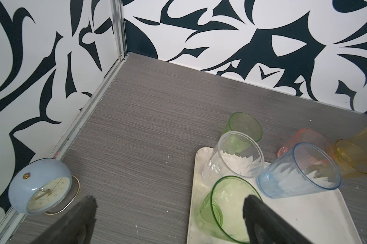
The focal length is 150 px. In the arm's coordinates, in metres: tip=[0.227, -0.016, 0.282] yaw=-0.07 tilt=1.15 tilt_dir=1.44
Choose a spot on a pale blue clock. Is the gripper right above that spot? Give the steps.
Pale blue clock: at (40, 188)
Going straight down, the gripper lands at: (149, 235)
Error right in the image ≈ -0.186 m
Error up in the image ≈ 0.054 m
Image right, in the arm's axes = (cos(yaw), sin(yaw)) = (cos(-0.07), sin(-0.07)) = (0.998, -0.070)
Image up, in the arm's axes = (-sin(yaw), cos(yaw)) = (0.070, 0.998)
Move = error right × image right + error up × image up = -0.186 × (0.998, -0.070) + 0.054 × (0.070, 0.998) = (-0.182, 0.067) m
New position = tip + move = (0.227, -0.016) + (-0.182, 0.067) = (0.045, 0.051) m
Length of the move = √((-0.182)² + 0.067²) = 0.194 m
Lined up (within 0.02 m)? 0.194 ≥ 0.02, so no
